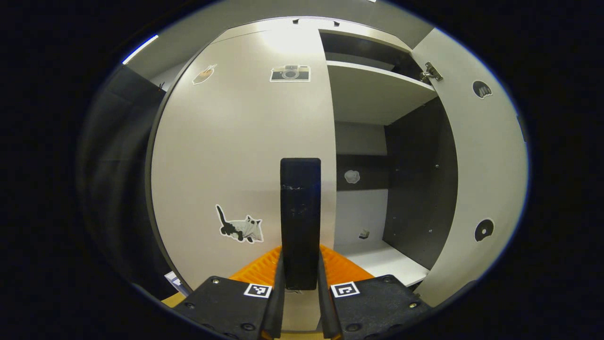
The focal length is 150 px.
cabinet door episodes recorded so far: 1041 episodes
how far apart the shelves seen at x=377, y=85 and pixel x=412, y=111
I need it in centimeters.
15.8 centimeters
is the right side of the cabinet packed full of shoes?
no, it looks mostly empty
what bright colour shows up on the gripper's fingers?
orange
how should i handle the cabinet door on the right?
swing it slowly and gently so you don't strain the hinge or slam it.
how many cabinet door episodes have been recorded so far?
1041 episodes
